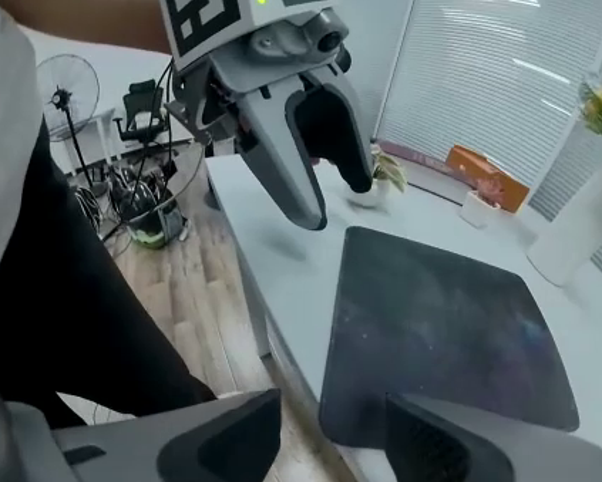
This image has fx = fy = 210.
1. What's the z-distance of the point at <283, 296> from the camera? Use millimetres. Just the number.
159
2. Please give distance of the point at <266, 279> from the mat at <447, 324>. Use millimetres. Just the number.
155
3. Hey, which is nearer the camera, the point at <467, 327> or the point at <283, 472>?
point at <467, 327>
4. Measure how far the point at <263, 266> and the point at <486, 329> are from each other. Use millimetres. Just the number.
207
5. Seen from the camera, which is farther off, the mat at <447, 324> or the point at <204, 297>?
point at <204, 297>
